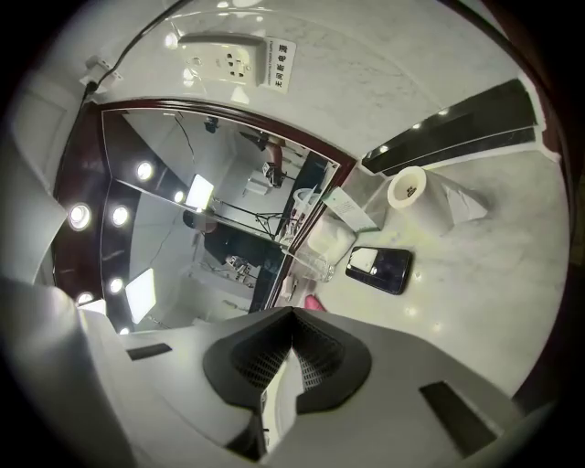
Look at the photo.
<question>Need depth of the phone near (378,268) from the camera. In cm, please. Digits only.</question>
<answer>25.1</answer>
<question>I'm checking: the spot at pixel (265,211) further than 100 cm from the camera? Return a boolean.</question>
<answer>True</answer>
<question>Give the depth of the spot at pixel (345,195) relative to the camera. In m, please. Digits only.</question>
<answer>0.277</answer>
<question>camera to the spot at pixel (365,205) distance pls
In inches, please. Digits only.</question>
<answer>14.9</answer>
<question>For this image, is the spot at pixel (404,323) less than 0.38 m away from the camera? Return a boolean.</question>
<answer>True</answer>
